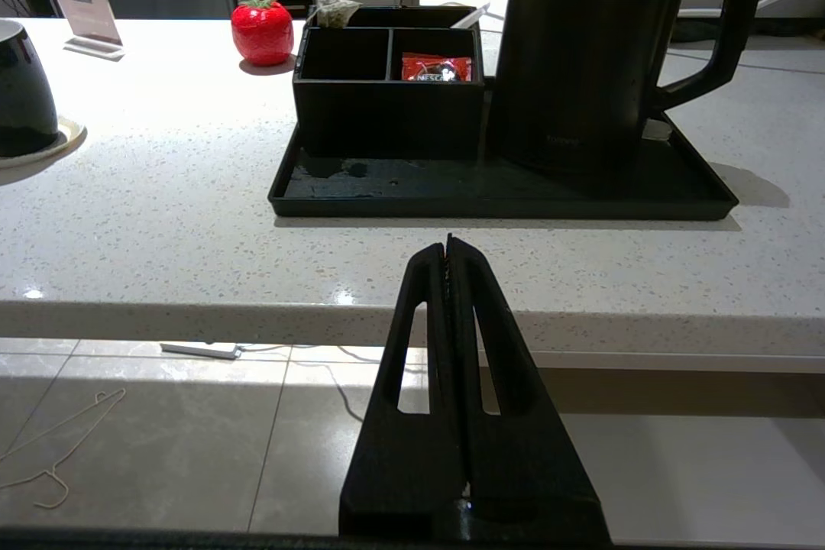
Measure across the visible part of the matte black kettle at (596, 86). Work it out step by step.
Real size ~ 17.6 cm
Opposite edges: (495, 86), (719, 86)
Size in pixels = 719 - 495 = 224 px
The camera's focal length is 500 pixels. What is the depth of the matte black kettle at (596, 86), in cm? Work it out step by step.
Distance = focal length * real size / size in pixels = 500 * 17.6 / 224 = 39.3 cm
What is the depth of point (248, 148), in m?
0.45
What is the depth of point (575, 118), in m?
0.39
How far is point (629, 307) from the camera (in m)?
0.31
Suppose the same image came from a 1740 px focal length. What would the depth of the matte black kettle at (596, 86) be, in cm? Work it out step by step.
Distance = focal length * real size / size in pixels = 1740 * 17.6 / 224 = 136.7 cm
